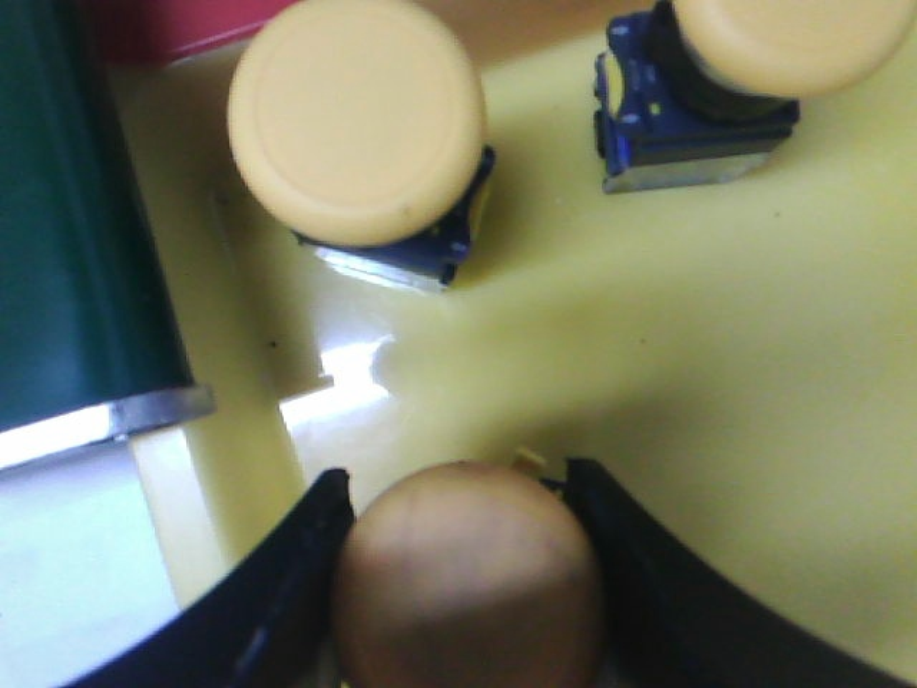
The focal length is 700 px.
Question: What direction, left or right, puts the gripper in line with the yellow button seen at (358, 99)?
Answer: It's left for the yellow button seen at (358, 99).

Question: How far must the fingertips go to be at the yellow tray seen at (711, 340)?
Answer: The fingertips are 9 centimeters from the yellow tray.

Question: Given the wrist camera frame, should the end effector be moved up or down to point directly at the yellow button seen at (358, 99)?
Answer: Up.

Question: How far forward, along the gripper's axis, is the yellow button seen at (358, 99) from the tips of the jaws?
Answer: 1 centimeter ahead.

